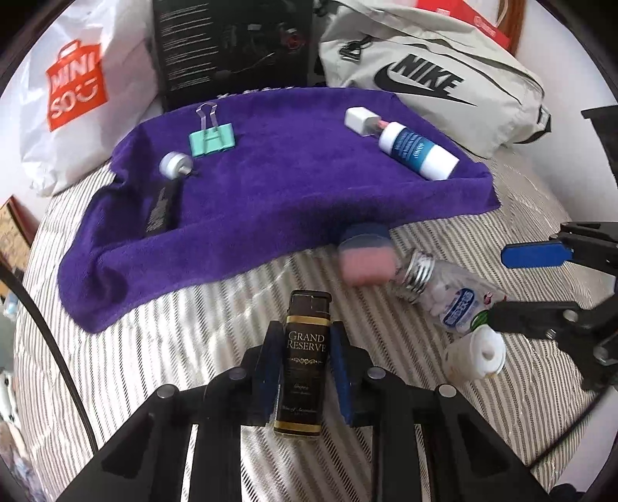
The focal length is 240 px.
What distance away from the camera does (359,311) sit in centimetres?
13.5

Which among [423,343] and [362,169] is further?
[362,169]

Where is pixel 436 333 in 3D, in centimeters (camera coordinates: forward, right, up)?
(12.8, 8.1, -4.1)

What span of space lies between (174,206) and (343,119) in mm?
218

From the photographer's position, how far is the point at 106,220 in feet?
0.385

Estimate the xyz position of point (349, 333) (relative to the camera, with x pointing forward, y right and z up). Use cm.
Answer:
(12.8, 2.5, -3.6)

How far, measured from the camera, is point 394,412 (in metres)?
0.058

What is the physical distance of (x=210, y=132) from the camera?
190 millimetres

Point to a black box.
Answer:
(232, 46)

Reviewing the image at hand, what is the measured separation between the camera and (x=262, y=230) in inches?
4.91

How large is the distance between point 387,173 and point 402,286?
0.120 meters

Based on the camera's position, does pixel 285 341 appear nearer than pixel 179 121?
Yes

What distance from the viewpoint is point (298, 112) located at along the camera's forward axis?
0.243m

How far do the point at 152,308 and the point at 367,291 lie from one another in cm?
13.6

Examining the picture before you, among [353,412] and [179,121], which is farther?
[179,121]

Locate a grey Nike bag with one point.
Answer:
(437,81)

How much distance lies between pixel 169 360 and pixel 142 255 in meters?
0.061

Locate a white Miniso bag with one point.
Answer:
(77, 85)

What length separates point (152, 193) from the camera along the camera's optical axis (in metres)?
0.168

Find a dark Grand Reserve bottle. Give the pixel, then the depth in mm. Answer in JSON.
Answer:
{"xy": [306, 359], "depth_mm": 109}

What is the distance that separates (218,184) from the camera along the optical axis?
0.575 ft
